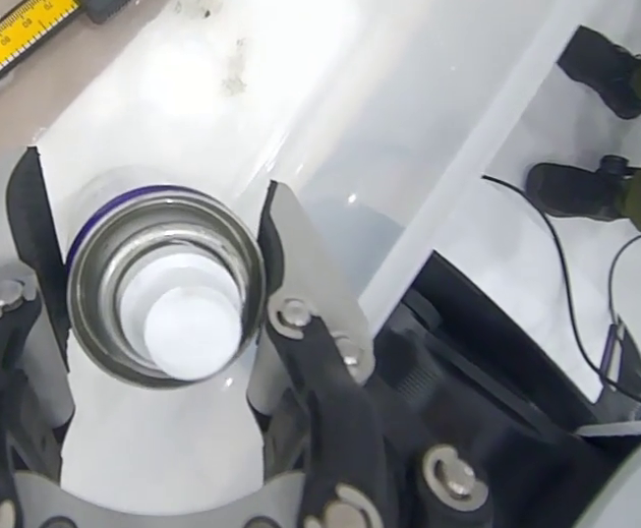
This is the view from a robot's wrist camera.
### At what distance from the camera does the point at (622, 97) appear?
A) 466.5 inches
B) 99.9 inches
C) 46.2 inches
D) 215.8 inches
C)

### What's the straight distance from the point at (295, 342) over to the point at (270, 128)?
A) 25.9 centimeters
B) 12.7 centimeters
B)

